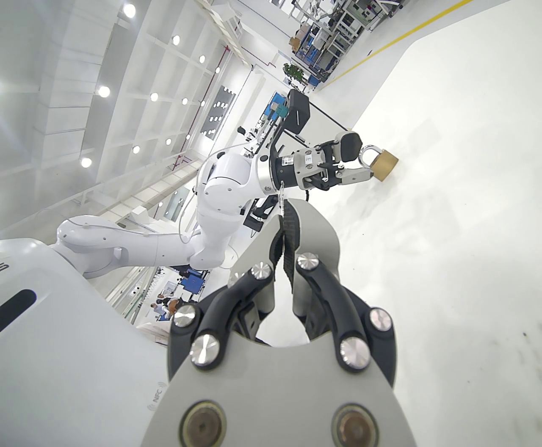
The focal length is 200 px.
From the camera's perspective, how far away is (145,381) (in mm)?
278

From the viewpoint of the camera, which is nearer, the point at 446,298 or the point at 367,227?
the point at 446,298

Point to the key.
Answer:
(281,196)

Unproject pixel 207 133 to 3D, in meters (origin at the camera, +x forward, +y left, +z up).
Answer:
(5.718, 1.890, 2.255)

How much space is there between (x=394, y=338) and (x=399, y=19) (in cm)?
441.3

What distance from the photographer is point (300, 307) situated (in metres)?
0.09

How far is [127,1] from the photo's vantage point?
2.48 metres

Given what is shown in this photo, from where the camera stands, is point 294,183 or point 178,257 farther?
point 178,257

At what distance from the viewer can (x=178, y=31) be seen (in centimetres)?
363.9

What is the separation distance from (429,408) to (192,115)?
21.553 ft

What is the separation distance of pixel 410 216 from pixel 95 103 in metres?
4.35

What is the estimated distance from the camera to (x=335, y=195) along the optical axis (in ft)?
1.59

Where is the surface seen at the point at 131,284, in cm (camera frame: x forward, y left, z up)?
(406.5, 298.1, -150.8)

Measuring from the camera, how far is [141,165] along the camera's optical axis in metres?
4.77

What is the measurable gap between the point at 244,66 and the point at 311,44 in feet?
6.28

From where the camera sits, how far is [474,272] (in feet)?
0.53

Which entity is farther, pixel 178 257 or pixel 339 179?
pixel 178 257

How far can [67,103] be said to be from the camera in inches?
99.34
